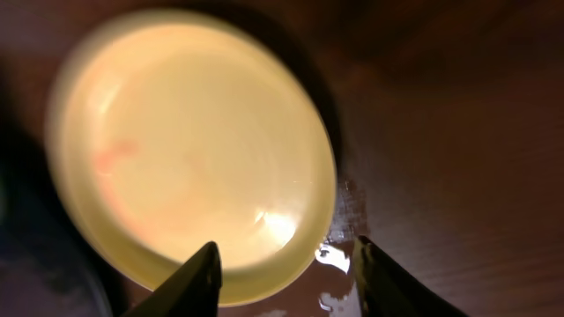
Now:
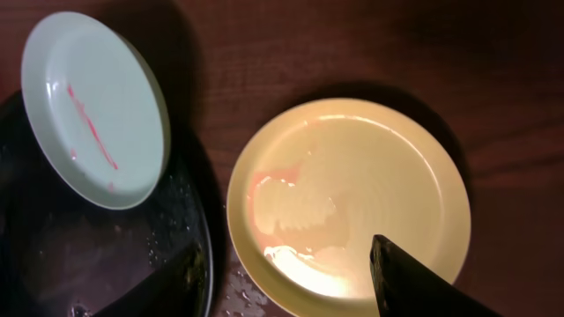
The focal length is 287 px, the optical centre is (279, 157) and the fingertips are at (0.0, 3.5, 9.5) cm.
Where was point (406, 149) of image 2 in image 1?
[230, 63]
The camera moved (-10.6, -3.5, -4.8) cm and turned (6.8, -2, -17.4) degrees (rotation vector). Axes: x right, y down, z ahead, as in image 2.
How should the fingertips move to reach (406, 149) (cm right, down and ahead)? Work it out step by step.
Match in image 1: (230, 63)
Lens distortion: small
Corrected for the turn = (230, 63) rotated by (-6.8, 2, 17.4) degrees = (266, 91)
Shift in x = 266 - 406 = -140 px
Pixels from centre = 266 - 279 = -13 px
Depth = (focal length * move right - pixels from centre * move ahead) / shift = (287 * (-10.6) - (-13) * (-4.8)) / (-140) = (-3042.2 - 62.4) / (-140) = -3104.6 / (-140) = 22.2 cm
Right of the camera = (x - centre x) * depth / focal length = (406 - 279) * 22.2 / 287 = 9.8 cm
Down from the camera = (y - centre y) * depth / focal length = (149 - 157) * 22.2 / 287 = -0.6 cm
From the fingertips = (right, down, depth) - fingertips = (9.8, -0.6, 22.2) - (0.0, 3.5, 9.5) = (9.8, -4.1, 12.7) cm
Is that point where the fingertips would close? no
